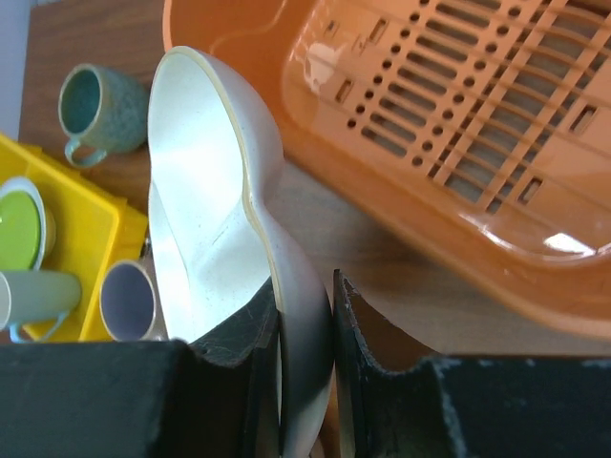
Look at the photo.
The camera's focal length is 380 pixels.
1. What's the distance from my viewpoint to the spot at 257,138? No need to be exact.
Somewhere near 0.13 metres.
2. What's the distance from my viewpoint to the spot at 390,204? No need to be exact.
Somewhere near 0.31 metres.
3. What's the distance from my viewpoint to the spot at 40,113? No need to be exact.
Somewhere near 0.66 metres.
4. What's the distance from my viewpoint to the spot at 49,222? No need to be exact.
Somewhere near 0.59 metres.
5. What's the distance from my viewpoint to the spot at 386,95? No need to be exact.
Somewhere near 0.36 metres.
6. What's the distance from my viewpoint to the spot at 158,328? No need to be exact.
Somewhere near 0.36 metres.
